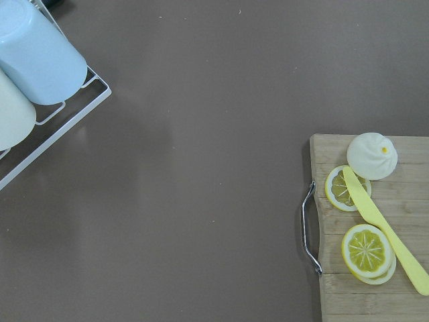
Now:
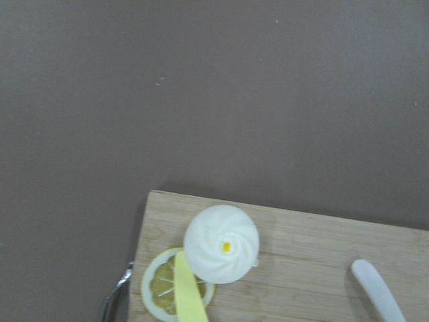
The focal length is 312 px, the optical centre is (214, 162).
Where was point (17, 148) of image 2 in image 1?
[216, 123]
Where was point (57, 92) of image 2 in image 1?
[233, 85]
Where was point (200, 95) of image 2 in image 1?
[323, 76]
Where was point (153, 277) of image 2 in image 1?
[331, 185]
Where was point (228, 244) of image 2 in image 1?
[384, 148]
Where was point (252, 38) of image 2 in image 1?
[346, 38]
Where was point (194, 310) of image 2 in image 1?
[364, 200]
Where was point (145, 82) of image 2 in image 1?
[286, 72]
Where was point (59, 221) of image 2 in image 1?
[255, 164]
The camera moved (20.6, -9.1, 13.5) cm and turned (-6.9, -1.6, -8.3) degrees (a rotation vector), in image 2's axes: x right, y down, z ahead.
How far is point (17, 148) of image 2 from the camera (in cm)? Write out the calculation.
Same point in image 1: (216, 123)
Lens distortion: small
Corrected for the turn = (216, 123) rotated by (6.9, 1.6, 8.3) degrees = (233, 86)
Parallax in x = 233 − 17 = 216 px
Pixels from centre = 233 − 214 = 19 px
Depth = (focal length × move right − pixels from centre × move ahead) / parallax = (312 × 20.6 − 19 × 13.5) / 216 = (6427.2 − 256.5) / 216 = 6170.7 / 216 = 28.6 cm
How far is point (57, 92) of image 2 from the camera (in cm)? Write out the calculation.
Same point in image 1: (233, 85)
Lens distortion: small
Corrected for the turn = (233, 85) rotated by (6.9, 1.6, 8.3) degrees = (257, 48)
Parallax in x = 257 − 57 = 200 px
Pixels from centre = 257 − 214 = 43 px
Depth = (focal length × move right − pixels from centre × move ahead) / parallax = (312 × 20.6 − 43 × 13.5) / 200 = (6427.2 − 580.5) / 200 = 5846.7 / 200 = 29.2 cm
